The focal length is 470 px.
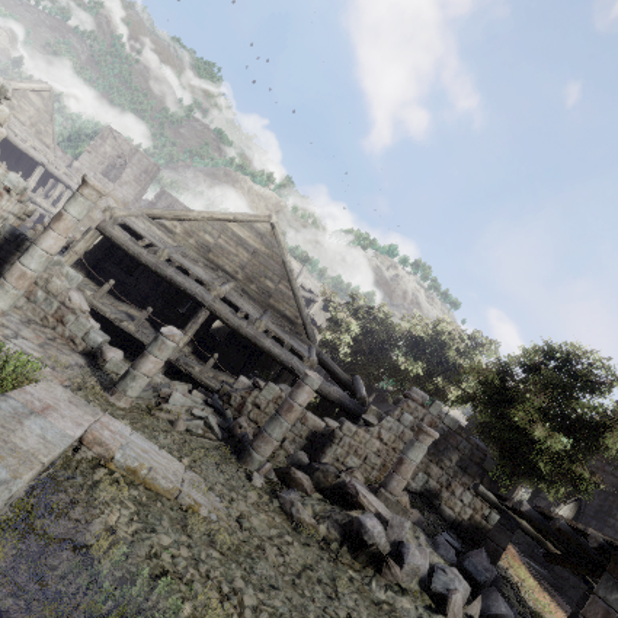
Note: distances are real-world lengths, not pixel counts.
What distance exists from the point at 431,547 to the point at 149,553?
7194 mm

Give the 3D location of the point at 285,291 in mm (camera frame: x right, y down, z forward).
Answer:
(-933, -678, 18806)

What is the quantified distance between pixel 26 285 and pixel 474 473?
14.1 metres

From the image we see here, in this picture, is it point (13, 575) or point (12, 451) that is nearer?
point (13, 575)

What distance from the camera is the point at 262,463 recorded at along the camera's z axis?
1135 centimetres

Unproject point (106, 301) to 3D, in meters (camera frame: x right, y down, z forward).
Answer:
(-6.81, -0.22, 15.78)

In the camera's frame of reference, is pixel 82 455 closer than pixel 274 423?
Yes

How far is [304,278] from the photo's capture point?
1573 inches

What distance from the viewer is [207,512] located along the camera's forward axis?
8.17 meters

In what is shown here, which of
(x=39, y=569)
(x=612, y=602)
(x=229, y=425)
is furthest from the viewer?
(x=229, y=425)

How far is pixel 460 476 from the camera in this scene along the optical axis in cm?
1516

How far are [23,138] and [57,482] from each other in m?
26.6

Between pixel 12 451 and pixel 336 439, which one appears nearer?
pixel 12 451

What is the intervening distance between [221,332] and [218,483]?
23233 millimetres

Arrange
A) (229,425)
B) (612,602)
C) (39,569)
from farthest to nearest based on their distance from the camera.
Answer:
(229,425), (612,602), (39,569)

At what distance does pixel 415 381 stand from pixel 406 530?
19.2 meters

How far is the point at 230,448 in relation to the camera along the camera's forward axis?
11.8m

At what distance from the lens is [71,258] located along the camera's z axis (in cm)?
1544

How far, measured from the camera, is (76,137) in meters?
53.3

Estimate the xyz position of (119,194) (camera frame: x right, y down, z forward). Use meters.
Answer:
(-18.30, -11.07, 45.48)

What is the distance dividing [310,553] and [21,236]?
11.2 metres

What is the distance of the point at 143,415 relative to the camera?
10.9 meters

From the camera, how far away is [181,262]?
16155 mm
